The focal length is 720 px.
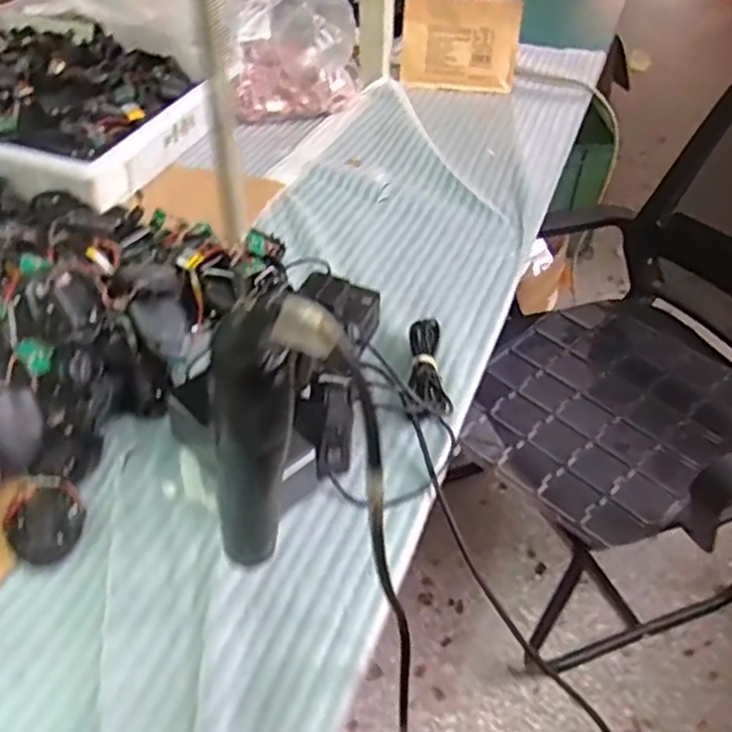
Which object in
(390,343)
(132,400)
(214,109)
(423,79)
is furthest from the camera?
(423,79)

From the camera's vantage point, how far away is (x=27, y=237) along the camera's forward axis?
0.65 metres

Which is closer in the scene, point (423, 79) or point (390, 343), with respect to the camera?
point (390, 343)

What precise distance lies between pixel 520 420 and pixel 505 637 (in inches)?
16.86

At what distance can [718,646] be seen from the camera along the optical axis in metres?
1.23

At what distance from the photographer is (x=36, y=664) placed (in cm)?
46.1

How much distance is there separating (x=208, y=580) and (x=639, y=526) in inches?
23.85

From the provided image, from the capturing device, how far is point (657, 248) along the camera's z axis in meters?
1.20

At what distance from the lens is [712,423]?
109.6cm

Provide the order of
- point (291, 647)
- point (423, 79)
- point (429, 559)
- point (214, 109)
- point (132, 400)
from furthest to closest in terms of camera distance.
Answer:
point (429, 559) > point (423, 79) > point (214, 109) > point (132, 400) > point (291, 647)

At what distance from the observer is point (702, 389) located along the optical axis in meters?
1.11

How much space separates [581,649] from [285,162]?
3.076ft

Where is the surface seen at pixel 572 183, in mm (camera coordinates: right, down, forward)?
(564, -500, 1963)

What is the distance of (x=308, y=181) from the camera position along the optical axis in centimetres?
91.3

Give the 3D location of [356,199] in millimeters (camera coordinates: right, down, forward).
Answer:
(-12, -205, 886)

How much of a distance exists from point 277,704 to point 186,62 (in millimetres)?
915

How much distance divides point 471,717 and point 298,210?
0.84 m

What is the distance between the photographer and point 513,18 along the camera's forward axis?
111.3 cm

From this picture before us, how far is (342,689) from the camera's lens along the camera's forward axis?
454mm

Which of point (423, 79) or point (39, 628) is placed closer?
point (39, 628)

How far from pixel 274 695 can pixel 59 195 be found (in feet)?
2.05

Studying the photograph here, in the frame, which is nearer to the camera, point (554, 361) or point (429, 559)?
point (554, 361)

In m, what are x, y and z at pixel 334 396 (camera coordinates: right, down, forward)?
(-0.025, 0.023, 0.560)
